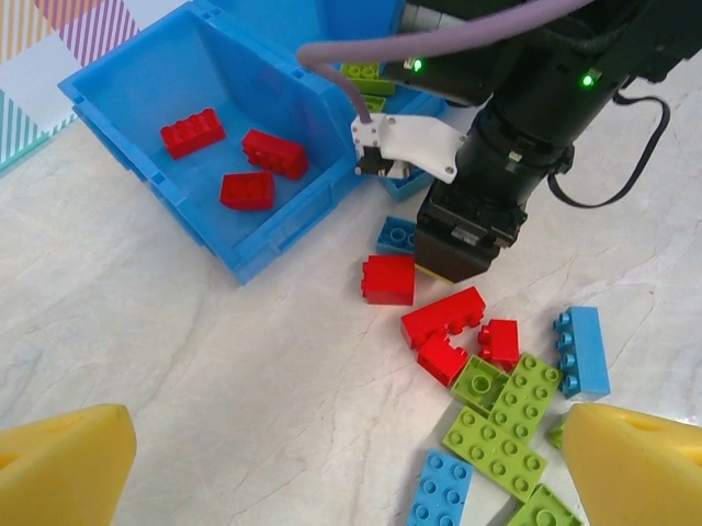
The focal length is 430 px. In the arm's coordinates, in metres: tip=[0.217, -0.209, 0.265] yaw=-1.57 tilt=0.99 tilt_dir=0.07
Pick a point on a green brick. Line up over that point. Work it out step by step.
Green brick: at (502, 459)
Going straight down, the gripper lands at: (384, 487)
Error right in the picture ≈ 0.081 m
Error up in the picture ≈ 0.015 m
Picture right, in the arm's axes = (cos(yaw), sin(yaw)) = (cos(-1.57), sin(-1.57)) = (0.001, -1.000)
Picture up, in the arm's axes = (-sin(yaw), cos(yaw)) = (1.000, 0.001)
Move = error right × picture right + error up × picture up = 0.081 × (0.001, -1.000) + 0.015 × (1.000, 0.001) = (0.015, -0.081) m
New position = tip + move = (0.217, -0.209) + (0.015, -0.081) = (0.232, -0.290) m
Distance to move = √(0.015² + (-0.081)²) = 0.082 m
Already lined up (within 0.02 m)? 0.082 ≥ 0.02, so no
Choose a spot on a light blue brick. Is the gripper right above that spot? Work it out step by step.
Light blue brick: at (396, 240)
Going straight down, the gripper lands at: (384, 487)
Error right in the picture ≈ 0.021 m
Error up in the picture ≈ 0.192 m
Picture right, in the arm's axes = (cos(yaw), sin(yaw)) = (cos(-1.57), sin(-1.57)) = (0.001, -1.000)
Picture up, in the arm's axes = (-sin(yaw), cos(yaw)) = (1.000, 0.001)
Move = error right × picture right + error up × picture up = 0.021 × (0.001, -1.000) + 0.192 × (1.000, 0.001) = (0.192, -0.021) m
New position = tip + move = (0.217, -0.209) + (0.192, -0.021) = (0.409, -0.230) m
Distance to move = √(0.192² + (-0.021)²) = 0.193 m
Lined up (within 0.02 m)? 0.193 ≥ 0.02, so no
